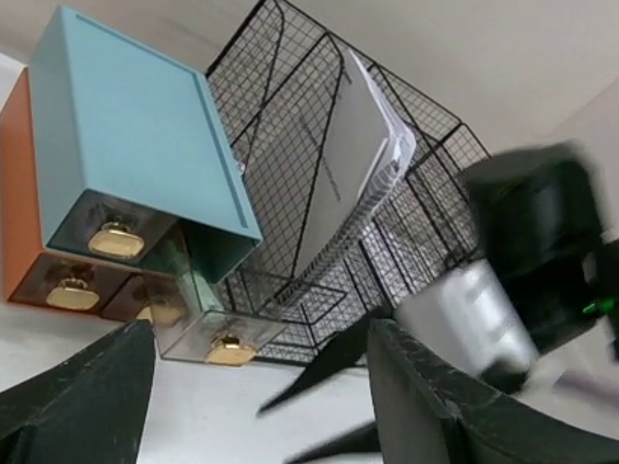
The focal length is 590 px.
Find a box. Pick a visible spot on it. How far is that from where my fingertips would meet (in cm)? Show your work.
Where the fingertips would meet: at (256, 331), depth ≈ 14.9 cm
Box: at (135, 159), depth ≈ 45.8 cm
Forward = object depth - fingertip depth = 45.8 - 14.9 = 30.9 cm
Right of the fingertips ≈ -10.6 cm
Down from the fingertips ≈ -9.9 cm
Total distance = √(forward² + right² + down²) = √(30.9² + (-10.6)² + (-9.9)²) = 34.1 cm
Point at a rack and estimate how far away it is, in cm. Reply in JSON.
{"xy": [273, 77], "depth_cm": 76.6}
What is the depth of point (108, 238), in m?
0.427
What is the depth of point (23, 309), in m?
0.483
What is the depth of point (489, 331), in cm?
24.4
